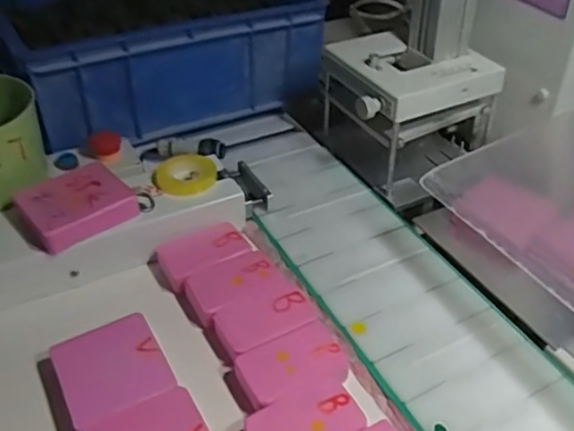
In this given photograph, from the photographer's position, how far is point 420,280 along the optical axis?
1.653 ft

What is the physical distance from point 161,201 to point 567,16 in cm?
39.3

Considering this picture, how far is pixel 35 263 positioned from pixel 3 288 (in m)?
0.031

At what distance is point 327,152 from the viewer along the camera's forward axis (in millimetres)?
657

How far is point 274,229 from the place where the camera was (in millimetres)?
566

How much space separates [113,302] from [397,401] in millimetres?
245

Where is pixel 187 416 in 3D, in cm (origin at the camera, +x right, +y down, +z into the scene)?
(-6.4, 12.9, 40.2)

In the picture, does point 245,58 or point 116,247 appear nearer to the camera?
point 116,247

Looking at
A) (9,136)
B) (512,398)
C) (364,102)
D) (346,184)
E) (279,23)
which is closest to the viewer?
(512,398)

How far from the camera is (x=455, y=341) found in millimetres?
456

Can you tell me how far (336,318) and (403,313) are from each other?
0.052m

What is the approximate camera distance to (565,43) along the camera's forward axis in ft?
1.777

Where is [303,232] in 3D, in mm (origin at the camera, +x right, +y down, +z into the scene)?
(15, 15, 557)

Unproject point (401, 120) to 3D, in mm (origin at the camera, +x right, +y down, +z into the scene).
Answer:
(104, -86, 555)

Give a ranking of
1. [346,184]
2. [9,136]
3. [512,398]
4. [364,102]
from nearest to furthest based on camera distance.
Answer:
[512,398] → [9,136] → [364,102] → [346,184]

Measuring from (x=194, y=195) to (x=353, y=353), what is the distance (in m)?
0.197

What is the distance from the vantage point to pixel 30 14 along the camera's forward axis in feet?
2.231

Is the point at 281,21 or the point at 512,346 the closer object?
the point at 512,346

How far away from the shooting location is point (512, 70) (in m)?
0.598

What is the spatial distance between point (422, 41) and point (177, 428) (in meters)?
0.419

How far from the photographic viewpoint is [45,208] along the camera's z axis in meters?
0.490

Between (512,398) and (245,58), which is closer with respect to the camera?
(512,398)

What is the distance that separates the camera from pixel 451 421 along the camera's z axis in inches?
15.87
